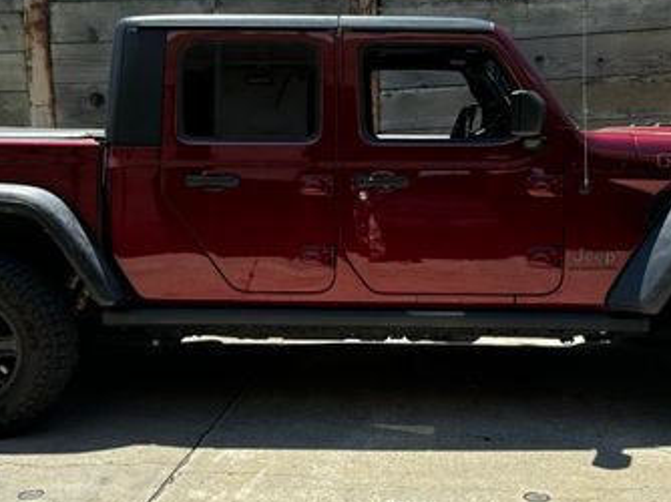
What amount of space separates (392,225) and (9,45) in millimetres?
3739

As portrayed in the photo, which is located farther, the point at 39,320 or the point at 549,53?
the point at 549,53

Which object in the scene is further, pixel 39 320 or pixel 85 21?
pixel 85 21

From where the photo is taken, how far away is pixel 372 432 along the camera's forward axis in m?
4.71

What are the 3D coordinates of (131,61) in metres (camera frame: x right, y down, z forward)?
(-0.92, -0.86, 4.59)

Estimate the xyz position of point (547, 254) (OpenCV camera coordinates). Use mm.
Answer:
(941, 12, 4564)

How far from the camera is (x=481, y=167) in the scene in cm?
452

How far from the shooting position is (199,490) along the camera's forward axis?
4.09 m

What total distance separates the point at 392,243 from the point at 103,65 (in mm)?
3273

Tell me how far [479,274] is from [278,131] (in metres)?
1.11

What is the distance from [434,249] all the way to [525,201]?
452mm

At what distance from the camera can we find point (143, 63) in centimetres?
459

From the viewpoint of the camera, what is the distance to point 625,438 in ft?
15.2

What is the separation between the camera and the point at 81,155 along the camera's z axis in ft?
15.0

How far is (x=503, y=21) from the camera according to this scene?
22.3 feet

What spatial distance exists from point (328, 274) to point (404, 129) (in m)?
2.10

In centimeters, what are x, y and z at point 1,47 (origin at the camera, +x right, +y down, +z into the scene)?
(-231, -141, 702)

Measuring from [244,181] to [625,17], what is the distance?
3.42 meters

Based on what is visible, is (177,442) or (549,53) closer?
(177,442)

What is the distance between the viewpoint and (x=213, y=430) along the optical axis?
4.76 m

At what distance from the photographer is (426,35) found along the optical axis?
4.62 m
